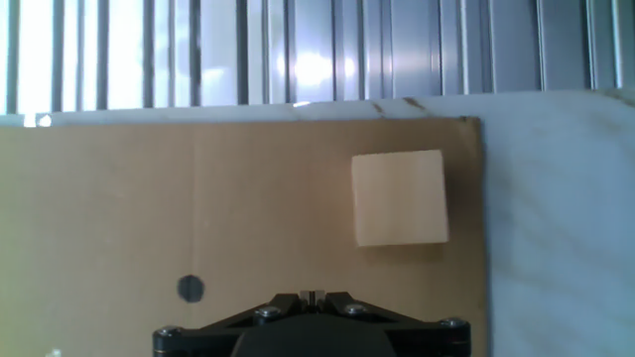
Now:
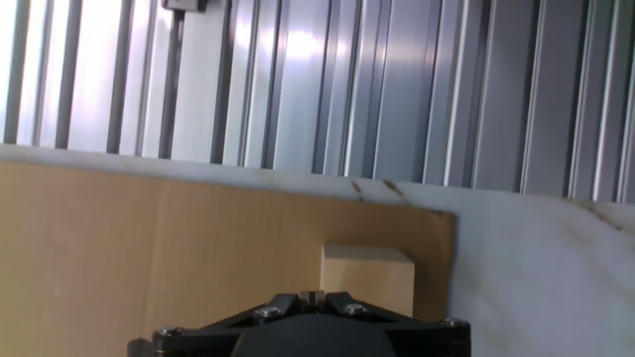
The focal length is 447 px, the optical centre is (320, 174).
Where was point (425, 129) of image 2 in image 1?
[437, 44]
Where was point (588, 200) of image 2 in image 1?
[613, 89]
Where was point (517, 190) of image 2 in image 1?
[538, 89]
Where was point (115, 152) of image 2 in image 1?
[150, 106]
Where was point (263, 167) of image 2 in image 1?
[287, 101]
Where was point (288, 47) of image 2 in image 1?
out of view
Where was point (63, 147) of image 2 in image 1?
[104, 108]
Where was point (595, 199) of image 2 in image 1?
[620, 87]
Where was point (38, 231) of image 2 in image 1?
[87, 185]
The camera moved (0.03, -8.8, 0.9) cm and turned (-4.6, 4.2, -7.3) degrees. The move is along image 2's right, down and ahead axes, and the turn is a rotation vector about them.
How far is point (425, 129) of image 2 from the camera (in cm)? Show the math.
Match in image 1: (437, 44)
Lens distortion: small
Without the rotation = (437, 44) rotated by (4.6, -4.2, 7.3) degrees = (423, 21)
Parallax in y = 21 - 129 = -108 px
Pixels from centre = 21 - 174 = -153 px
Depth = (focal length * move down - pixels from centre * move ahead) / parallax = (447 * (-8.8) - (-153) * 0.9) / (-108) = (-3933.6 - (-137.7)) / (-108) = -3795.9 / (-108) = 35.1 cm
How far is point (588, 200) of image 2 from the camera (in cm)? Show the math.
Match in image 1: (613, 89)
Lens distortion: small
Without the rotation = (613, 89) rotated by (4.6, -4.2, 7.3) degrees = (582, 91)
Parallax in y = 91 - 200 = -109 px
Pixels from centre = 91 - 174 = -83 px
Depth = (focal length * move down - pixels from centre * move ahead) / parallax = (447 * (-8.8) - (-83) * 0.9) / (-109) = (-3933.6 - (-74.7)) / (-109) = -3858.9 / (-109) = 35.4 cm
